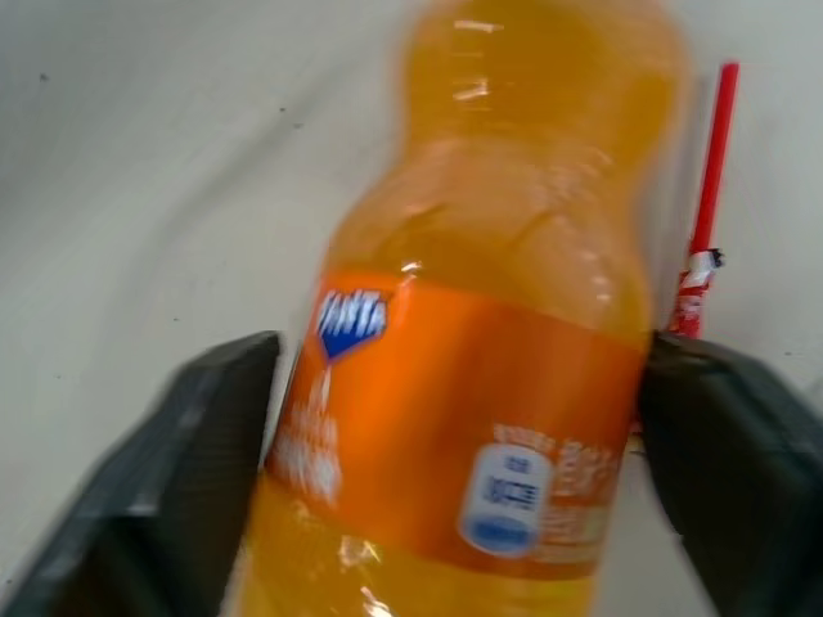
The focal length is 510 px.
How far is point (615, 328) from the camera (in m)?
0.076
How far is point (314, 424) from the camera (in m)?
0.075
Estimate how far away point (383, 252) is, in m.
0.078
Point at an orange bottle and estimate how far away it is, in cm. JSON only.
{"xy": [439, 476], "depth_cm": 6.9}
